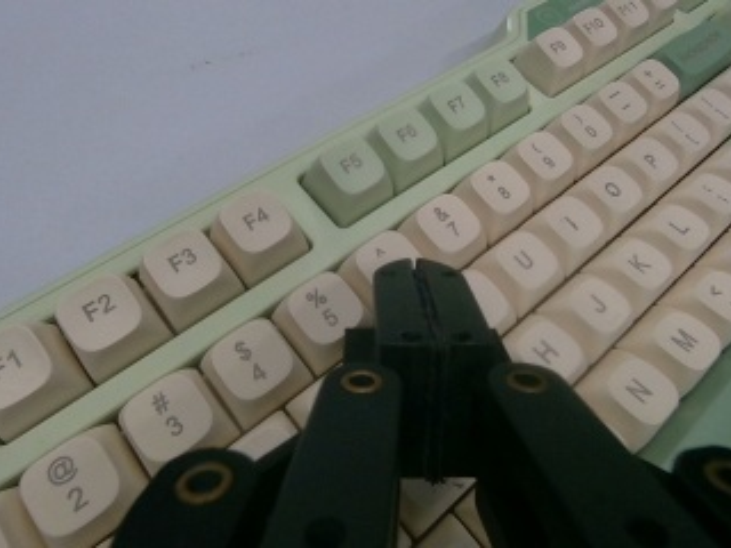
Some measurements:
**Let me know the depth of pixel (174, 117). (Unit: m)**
About 0.183 m

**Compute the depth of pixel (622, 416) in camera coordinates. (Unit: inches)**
About 4.1 in

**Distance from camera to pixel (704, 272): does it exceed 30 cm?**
No

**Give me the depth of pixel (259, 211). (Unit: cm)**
About 11.5 cm

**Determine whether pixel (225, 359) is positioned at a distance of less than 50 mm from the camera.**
No

